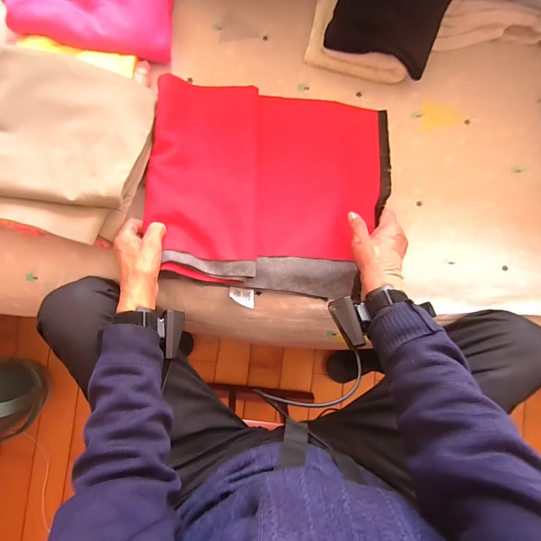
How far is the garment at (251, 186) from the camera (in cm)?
52.1
